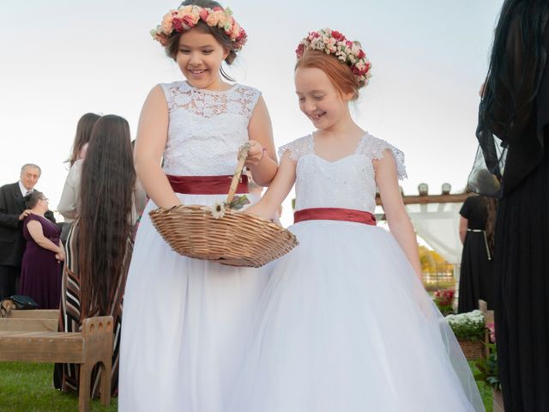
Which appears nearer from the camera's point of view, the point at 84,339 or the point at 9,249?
the point at 84,339

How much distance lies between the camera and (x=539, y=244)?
241cm

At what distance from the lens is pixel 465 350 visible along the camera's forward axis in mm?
6879

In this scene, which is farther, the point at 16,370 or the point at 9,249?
the point at 9,249

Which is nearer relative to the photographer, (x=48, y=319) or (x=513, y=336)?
(x=513, y=336)

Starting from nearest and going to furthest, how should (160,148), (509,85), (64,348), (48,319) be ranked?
(509,85) < (160,148) < (64,348) < (48,319)

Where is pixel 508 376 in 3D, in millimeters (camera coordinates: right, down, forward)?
(866, 631, 2576)

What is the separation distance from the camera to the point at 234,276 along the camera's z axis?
2.96 m

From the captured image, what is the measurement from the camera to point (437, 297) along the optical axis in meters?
11.9

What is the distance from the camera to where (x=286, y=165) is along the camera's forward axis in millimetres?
3227

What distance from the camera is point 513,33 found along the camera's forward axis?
2.43 metres

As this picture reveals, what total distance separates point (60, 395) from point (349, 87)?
3529 mm

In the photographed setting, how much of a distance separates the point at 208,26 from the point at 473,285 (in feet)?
24.4

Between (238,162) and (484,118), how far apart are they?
0.94m

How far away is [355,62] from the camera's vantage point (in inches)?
126

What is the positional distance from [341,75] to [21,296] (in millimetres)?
5395

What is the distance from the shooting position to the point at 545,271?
2383mm

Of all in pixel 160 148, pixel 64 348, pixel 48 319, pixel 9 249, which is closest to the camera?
pixel 160 148

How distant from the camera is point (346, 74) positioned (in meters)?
3.20

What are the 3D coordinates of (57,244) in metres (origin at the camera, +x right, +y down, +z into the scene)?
(-2.70, 0.47, 8.62)

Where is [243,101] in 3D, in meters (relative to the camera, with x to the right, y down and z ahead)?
(-0.14, -0.47, 3.16)

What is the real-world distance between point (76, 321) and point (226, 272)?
105 inches

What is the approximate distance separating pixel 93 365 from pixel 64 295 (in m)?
0.77
